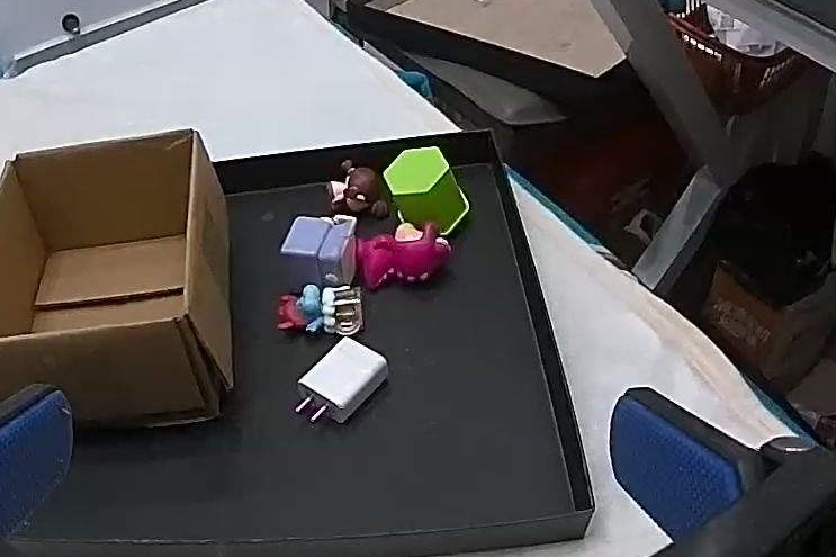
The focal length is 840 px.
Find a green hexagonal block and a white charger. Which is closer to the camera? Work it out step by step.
Green hexagonal block: at (425, 186), depth ≈ 60.4 cm
White charger: at (344, 383), depth ≈ 51.8 cm
Depths: 51.8 < 60.4
Closer to the camera: white charger
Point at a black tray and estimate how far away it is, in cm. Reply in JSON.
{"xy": [429, 495], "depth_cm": 47.0}
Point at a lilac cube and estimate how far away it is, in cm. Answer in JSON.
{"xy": [308, 245], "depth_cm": 58.7}
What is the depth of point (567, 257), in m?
0.60
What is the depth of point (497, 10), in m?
0.98
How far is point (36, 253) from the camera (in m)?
0.63
